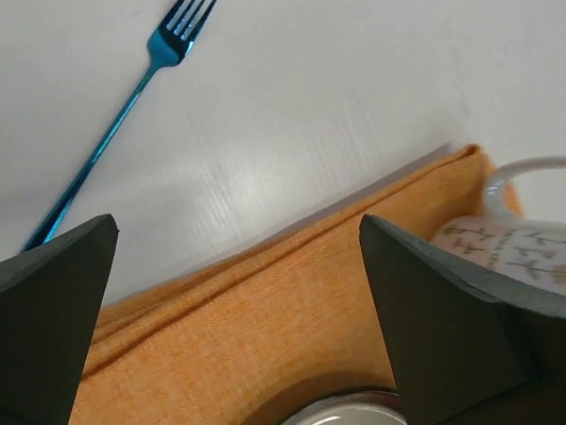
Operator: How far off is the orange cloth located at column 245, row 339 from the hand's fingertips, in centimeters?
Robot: About 14.1cm
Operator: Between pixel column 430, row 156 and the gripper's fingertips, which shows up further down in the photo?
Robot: The gripper's fingertips
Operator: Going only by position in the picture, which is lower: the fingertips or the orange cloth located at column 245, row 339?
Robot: The orange cloth located at column 245, row 339
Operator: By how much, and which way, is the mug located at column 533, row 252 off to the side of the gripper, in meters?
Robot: Right by 0.172m
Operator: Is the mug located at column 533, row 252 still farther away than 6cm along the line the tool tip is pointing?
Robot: No
